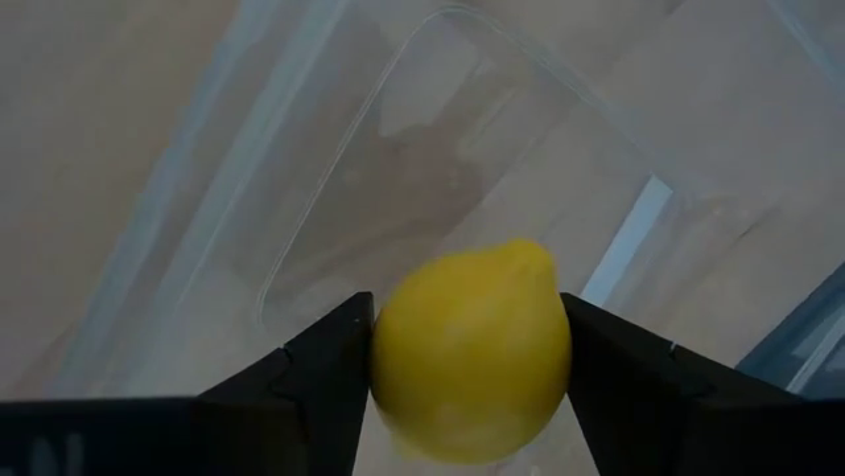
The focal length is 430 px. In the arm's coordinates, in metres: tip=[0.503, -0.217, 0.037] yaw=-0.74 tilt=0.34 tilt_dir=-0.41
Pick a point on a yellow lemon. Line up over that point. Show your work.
Yellow lemon: pixel (473, 351)
Where the gripper would land: (465, 316)
Offset right in the image ≈ -0.009 m
Offset up in the image ≈ 0.004 m
Image right, in the arm's axes = (cos(yaw), sin(yaw)) = (cos(-0.74), sin(-0.74)) = (0.738, -0.674)
Image up, in the arm's axes = (-sin(yaw), cos(yaw)) = (0.674, 0.738)
Move = offset right × image right + offset up × image up = -0.009 × (0.738, -0.674) + 0.004 × (0.674, 0.738) = (-0.004, 0.009) m
Goal = tip + move = (0.503, -0.217) + (-0.004, 0.009) = (0.499, -0.208) m
Length of the move = √((-0.004)² + 0.009²) = 0.010 m
Lined up to begin with (within 0.02 m)? 0.010 < 0.02, so yes
